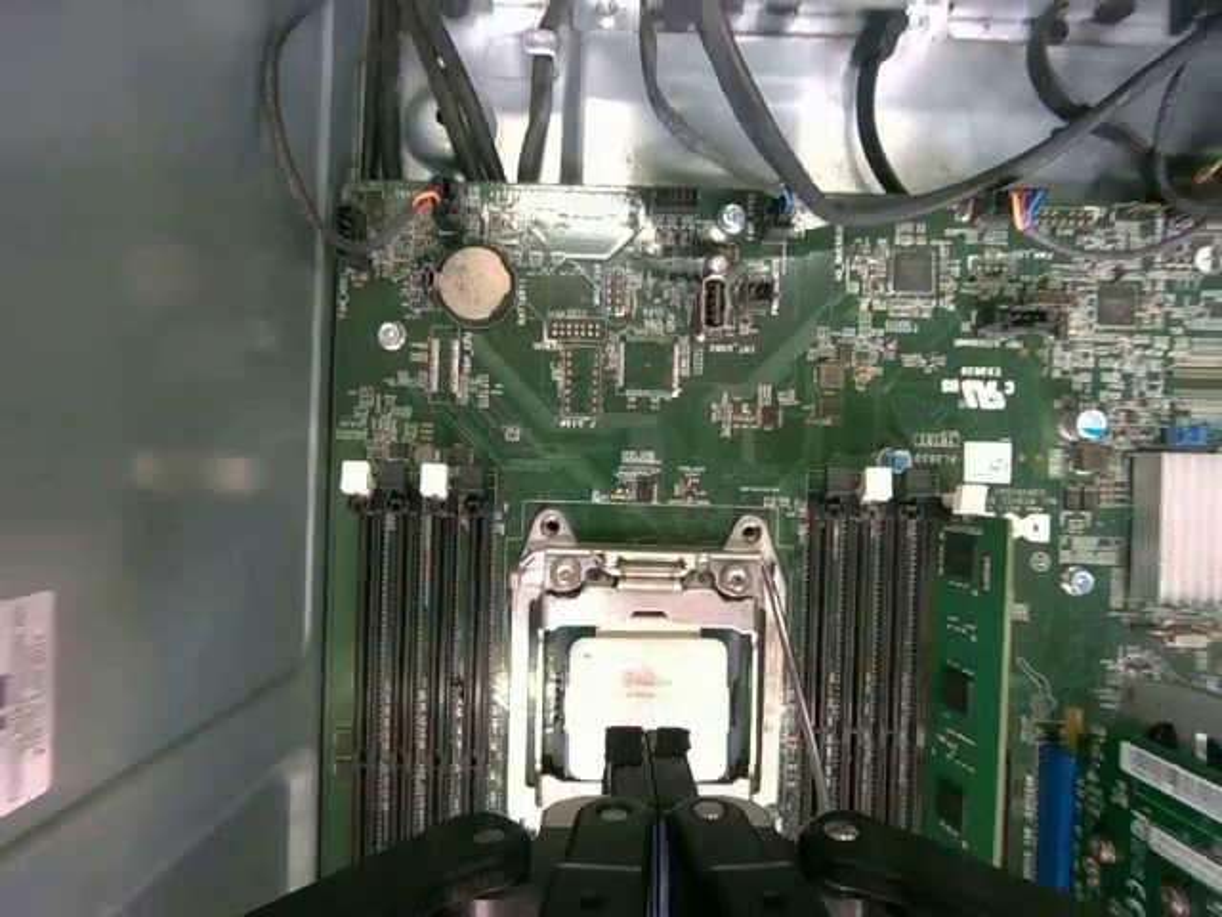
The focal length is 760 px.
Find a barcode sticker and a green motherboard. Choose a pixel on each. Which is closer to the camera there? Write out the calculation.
Barcode sticker: pixel (1169, 778), depth ≈ 16.8 cm
Green motherboard: pixel (625, 371), depth ≈ 21.2 cm
Compare the depths: 16.8 < 21.2
Closer: barcode sticker
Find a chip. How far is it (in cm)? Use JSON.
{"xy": [909, 266], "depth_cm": 21.2}
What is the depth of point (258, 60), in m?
0.17
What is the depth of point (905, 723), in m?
0.21
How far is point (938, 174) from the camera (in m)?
0.23
